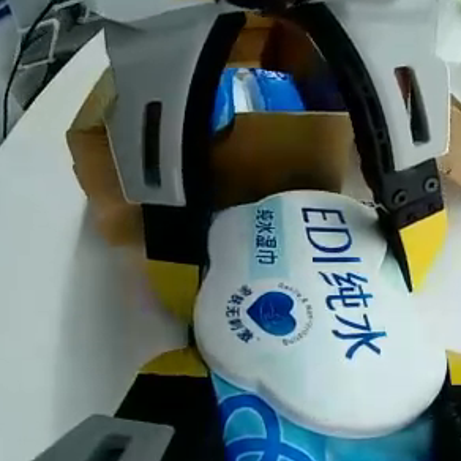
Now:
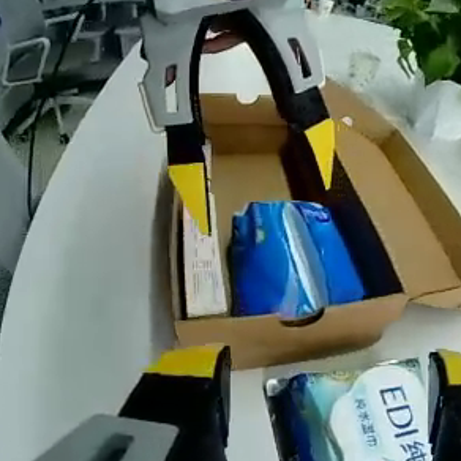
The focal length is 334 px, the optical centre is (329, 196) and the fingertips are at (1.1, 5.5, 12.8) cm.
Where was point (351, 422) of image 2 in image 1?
[239, 233]
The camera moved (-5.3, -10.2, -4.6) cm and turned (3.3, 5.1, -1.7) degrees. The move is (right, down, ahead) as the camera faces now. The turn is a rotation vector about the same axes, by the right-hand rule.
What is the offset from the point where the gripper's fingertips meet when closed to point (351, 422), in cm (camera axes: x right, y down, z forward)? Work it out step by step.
Match in image 1: (239, 233)
Lens distortion: too large to triangulate
Depth by eye ≈ 16.5 cm
Right of the camera ≈ 1.3 cm
Down from the camera ≈ 13.4 cm
From the fingertips = (right, down, depth) − fingertips = (1.3, 13.4, 16.5) − (1.1, 5.5, 12.8) = (0.2, 7.9, 3.7) cm
If I closed now, would that point be between the fingertips? no
